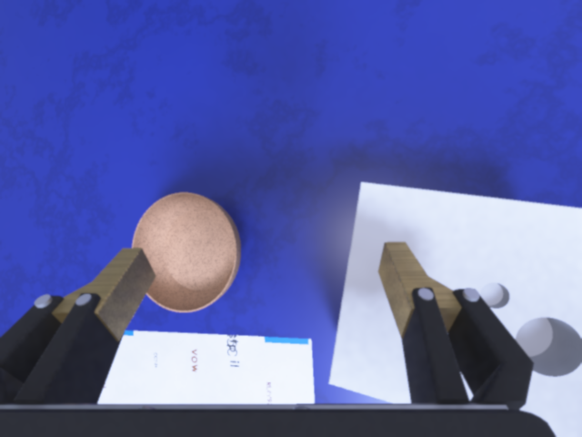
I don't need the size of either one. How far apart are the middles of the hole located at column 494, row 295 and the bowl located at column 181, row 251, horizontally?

0.193 meters

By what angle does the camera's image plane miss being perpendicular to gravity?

14°

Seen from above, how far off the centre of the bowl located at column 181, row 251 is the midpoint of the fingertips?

0.089 meters

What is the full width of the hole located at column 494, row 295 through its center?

0.012 meters

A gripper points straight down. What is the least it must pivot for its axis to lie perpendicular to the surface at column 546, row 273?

0°

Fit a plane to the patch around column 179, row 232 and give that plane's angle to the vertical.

90°

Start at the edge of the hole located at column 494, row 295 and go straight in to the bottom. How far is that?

0.006 meters

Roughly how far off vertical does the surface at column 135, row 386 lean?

90°

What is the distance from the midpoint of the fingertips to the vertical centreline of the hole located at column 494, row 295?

0.105 meters

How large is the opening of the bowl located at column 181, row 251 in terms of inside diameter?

0.090 meters

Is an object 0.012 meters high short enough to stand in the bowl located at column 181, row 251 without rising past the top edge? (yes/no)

yes

